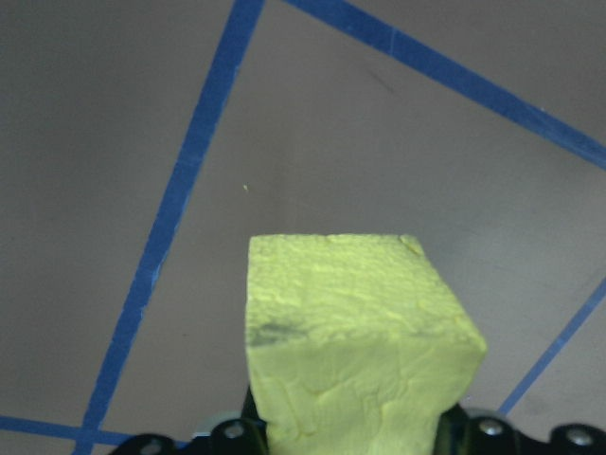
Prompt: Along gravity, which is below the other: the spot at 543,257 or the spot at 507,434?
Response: the spot at 543,257

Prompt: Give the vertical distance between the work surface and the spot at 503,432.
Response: 12 cm

